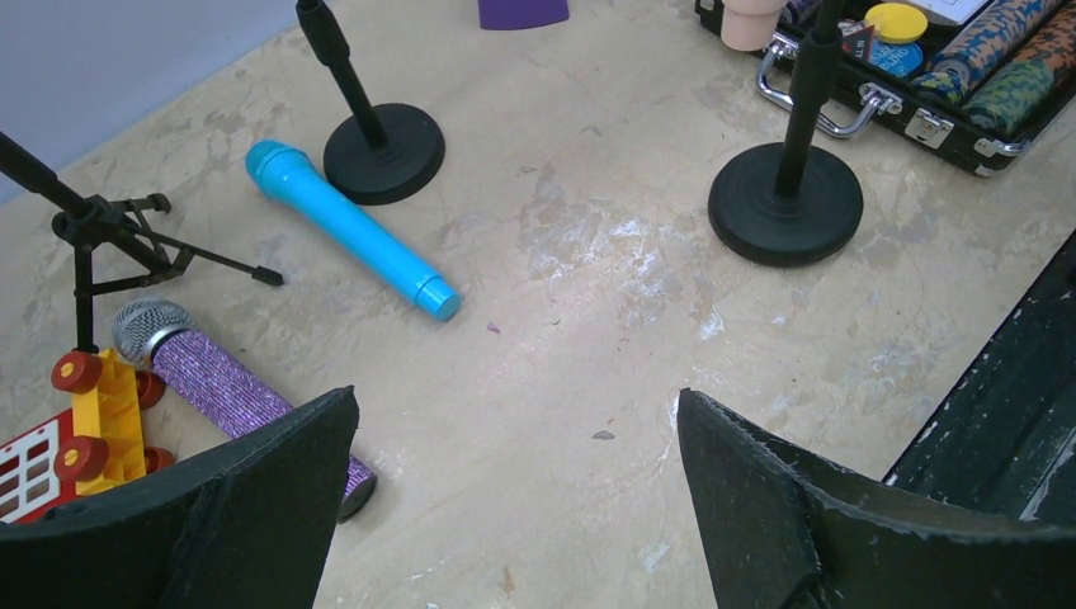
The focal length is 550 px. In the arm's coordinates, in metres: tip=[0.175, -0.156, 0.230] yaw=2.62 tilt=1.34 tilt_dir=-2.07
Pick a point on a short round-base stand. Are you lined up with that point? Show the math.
Short round-base stand: at (782, 231)
Where the gripper would land, going straight down: (574, 514)
Offset right in the image ≈ 0.159 m
Offset up in the image ≈ 0.188 m
Image right, in the arm's axes = (cos(yaw), sin(yaw)) = (cos(2.62), sin(2.62)) = (-0.867, 0.498)
Image up, in the arm's axes = (-sin(yaw), cos(yaw)) = (-0.498, -0.867)
Move = offset right × image right + offset up × image up = 0.159 × (-0.867, 0.498) + 0.188 × (-0.498, -0.867) = (-0.231, -0.084) m
Target = tip + move = (0.175, -0.156) + (-0.231, -0.084) = (-0.056, -0.240) m
Length of the move = √((-0.231)² + (-0.084)²) = 0.246 m
Lined up (within 0.02 m)? 0.246 ≥ 0.02, so no
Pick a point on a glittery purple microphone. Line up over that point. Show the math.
Glittery purple microphone: at (159, 339)
Where the gripper would land, going straight down: (574, 514)
Offset right in the image ≈ -0.288 m
Offset up in the image ≈ 0.115 m
Image right, in the arm's axes = (cos(yaw), sin(yaw)) = (cos(2.62), sin(2.62)) = (-0.867, 0.498)
Image up, in the arm's axes = (-sin(yaw), cos(yaw)) = (-0.498, -0.867)
Move = offset right × image right + offset up × image up = -0.288 × (-0.867, 0.498) + 0.115 × (-0.498, -0.867) = (0.192, -0.243) m
Target = tip + move = (0.175, -0.156) + (0.192, -0.243) = (0.367, -0.399) m
Length of the move = √(0.192² + (-0.243)²) = 0.310 m
Already lined up (within 0.02 m)? 0.310 ≥ 0.02, so no
